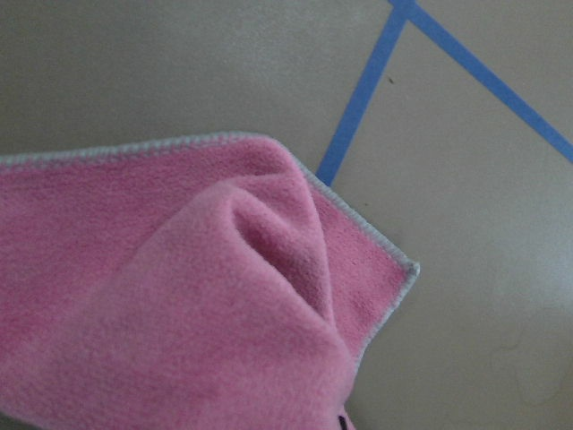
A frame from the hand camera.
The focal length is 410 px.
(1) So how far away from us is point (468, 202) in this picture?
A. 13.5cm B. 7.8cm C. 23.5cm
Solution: C
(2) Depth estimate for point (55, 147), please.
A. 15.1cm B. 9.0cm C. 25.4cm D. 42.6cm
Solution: A
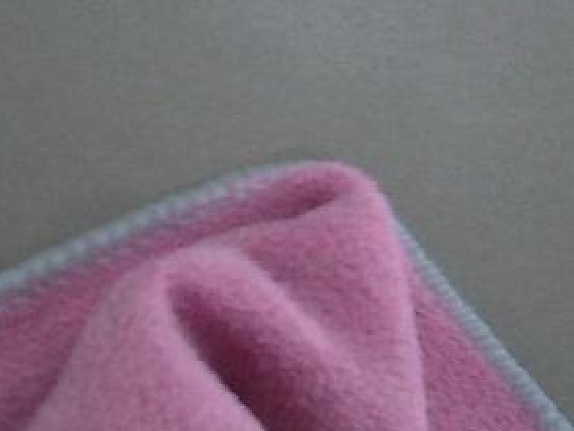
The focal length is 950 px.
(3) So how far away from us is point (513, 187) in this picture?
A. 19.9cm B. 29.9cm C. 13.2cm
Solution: A
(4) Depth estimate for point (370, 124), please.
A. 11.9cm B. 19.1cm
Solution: B
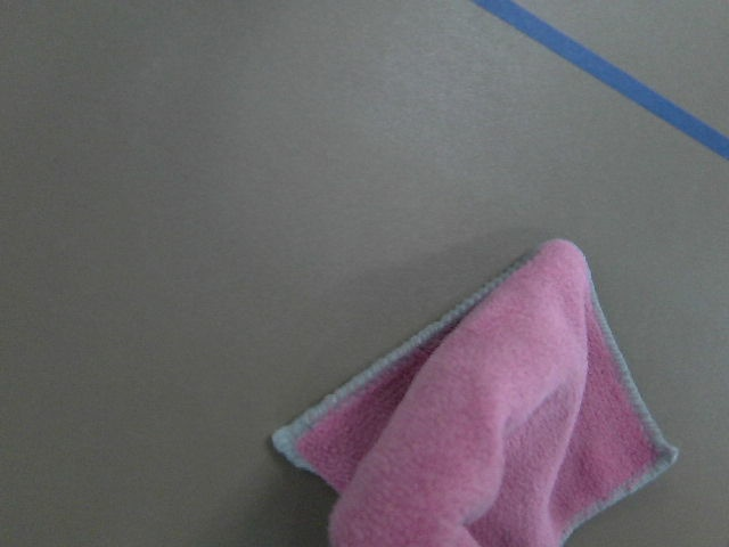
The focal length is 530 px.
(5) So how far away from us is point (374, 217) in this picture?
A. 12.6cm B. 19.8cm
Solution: B
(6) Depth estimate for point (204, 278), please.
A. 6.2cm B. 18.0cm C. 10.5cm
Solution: B
